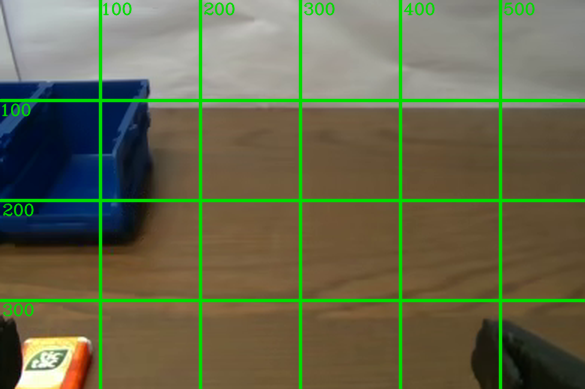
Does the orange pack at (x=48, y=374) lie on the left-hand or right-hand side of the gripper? left
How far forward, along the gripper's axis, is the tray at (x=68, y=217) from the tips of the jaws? 227mm
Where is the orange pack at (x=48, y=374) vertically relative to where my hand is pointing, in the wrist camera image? 149mm down
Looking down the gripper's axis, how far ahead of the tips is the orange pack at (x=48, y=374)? 105mm
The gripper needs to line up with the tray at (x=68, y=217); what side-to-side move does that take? 141mm to the left
